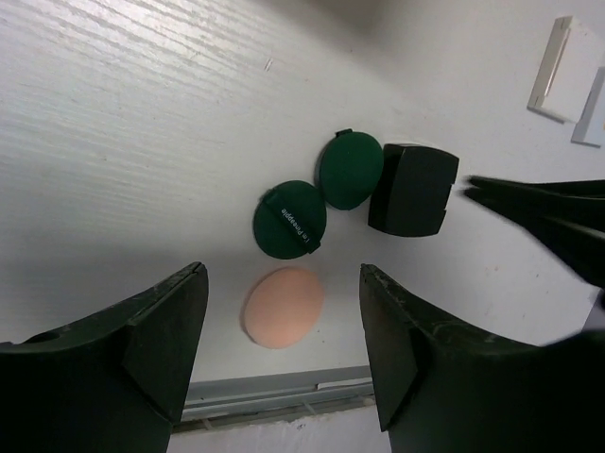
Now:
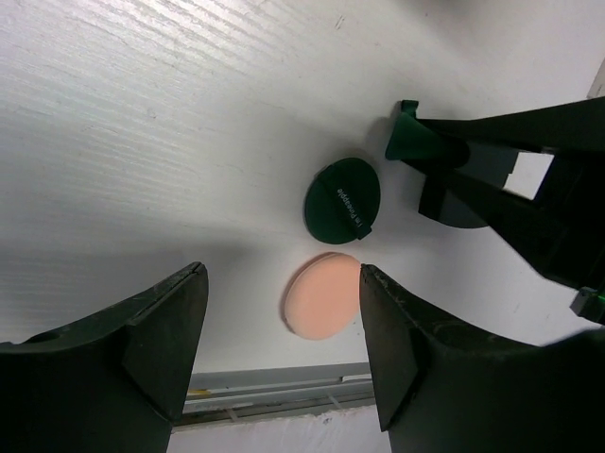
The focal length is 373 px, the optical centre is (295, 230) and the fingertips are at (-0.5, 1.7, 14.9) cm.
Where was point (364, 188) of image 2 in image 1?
[308, 207]
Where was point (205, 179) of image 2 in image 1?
[157, 207]
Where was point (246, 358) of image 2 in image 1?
[214, 368]
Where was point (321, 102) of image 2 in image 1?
[259, 134]
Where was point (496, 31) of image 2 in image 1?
[422, 58]
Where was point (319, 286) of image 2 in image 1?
[275, 298]
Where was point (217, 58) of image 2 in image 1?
[158, 106]
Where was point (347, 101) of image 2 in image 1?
[283, 132]
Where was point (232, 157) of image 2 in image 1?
[180, 188]
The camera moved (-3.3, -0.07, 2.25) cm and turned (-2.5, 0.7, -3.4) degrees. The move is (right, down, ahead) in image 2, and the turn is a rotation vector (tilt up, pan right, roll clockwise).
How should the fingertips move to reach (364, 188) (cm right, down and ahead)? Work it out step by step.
Match in image 1: (308, 207)
Lens distortion: small
Without the rotation = (308, 207) rotated by (2.5, -0.7, 3.4) degrees = (305, 191)
Parallax in x = 305 − 364 = -59 px
Pixels from centre = 305 − 295 = 10 px
Depth = (focal length × move right − pixels from centre × move ahead) ÷ parallax = (373 × (-3.3) − 10 × 2.25) ÷ (-59) = (-1230.9 − 22.5) ÷ (-59) = -1253.4 ÷ (-59) = 21.2 cm
Right of the camera = (x − centre x) × depth ÷ focal length = (364 − 295) × 21.2 ÷ 373 = 3.9 cm
Down from the camera = (y − centre y) × depth ÷ focal length = (188 − 230) × 21.2 ÷ 373 = -2.4 cm
From the fingertips = (right, down, depth) − fingertips = (3.9, -2.4, 21.2) − (-0.5, 1.7, 14.9) = (4.4, -4.1, 6.3) cm
Would the fingertips close on that exact spot? no
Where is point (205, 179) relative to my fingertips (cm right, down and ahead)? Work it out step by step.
Match in image 1: (157, 207)
Lens distortion: small
Without the rotation = (157, 207) rotated by (2.5, -0.7, 3.4) degrees = (153, 182)
Parallax in x = 153 − 205 = -52 px
Pixels from centre = 153 − 295 = -142 px
Depth = (focal length × move right − pixels from centre × move ahead) ÷ parallax = (373 × (-3.3) − (-142) × 2.25) ÷ (-52) = (-1230.9 − (-319.5)) ÷ (-52) = -911.4 ÷ (-52) = 17.5 cm
Right of the camera = (x − centre x) × depth ÷ focal length = (205 − 295) × 17.5 ÷ 373 = -4.2 cm
Down from the camera = (y − centre y) × depth ÷ focal length = (179 − 230) × 17.5 ÷ 373 = -2.4 cm
From the fingertips = (right, down, depth) − fingertips = (-4.2, -2.4, 17.5) − (-0.5, 1.7, 14.9) = (-3.7, -4.1, 2.6) cm
Would the fingertips close on that exact spot? no
